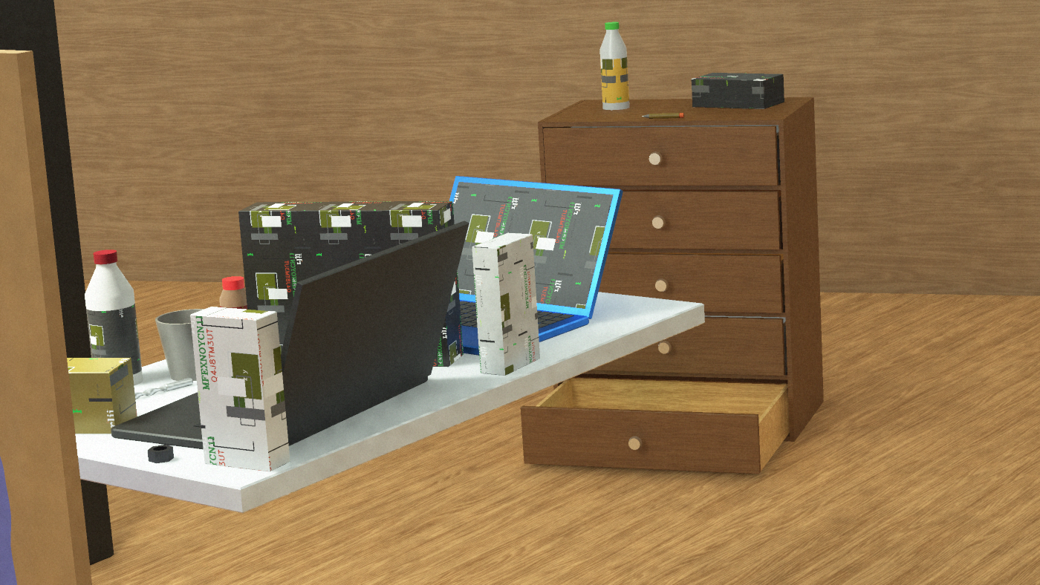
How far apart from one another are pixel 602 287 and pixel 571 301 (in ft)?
5.158

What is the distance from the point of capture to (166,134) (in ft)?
21.088

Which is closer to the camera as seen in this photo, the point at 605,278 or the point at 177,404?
the point at 177,404

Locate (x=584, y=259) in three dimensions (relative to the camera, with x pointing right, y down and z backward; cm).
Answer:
(9.0, -4.6, -309.2)

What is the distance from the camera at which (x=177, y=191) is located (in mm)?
6460

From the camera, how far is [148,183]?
6.485 metres

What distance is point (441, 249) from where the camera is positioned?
2.706 m

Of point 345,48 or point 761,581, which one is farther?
point 345,48

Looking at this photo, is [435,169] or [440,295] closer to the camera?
[440,295]

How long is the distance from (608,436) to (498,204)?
1331 mm

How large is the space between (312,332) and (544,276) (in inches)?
26.39

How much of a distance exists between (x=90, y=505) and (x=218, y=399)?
1.693m

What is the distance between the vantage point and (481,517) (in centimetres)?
425.0

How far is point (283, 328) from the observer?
2941 millimetres

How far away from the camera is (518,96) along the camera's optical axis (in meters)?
6.045

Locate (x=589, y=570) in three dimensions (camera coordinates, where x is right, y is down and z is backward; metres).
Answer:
(0.123, 0.494, -3.931)

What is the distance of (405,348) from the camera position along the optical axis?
2.734 metres

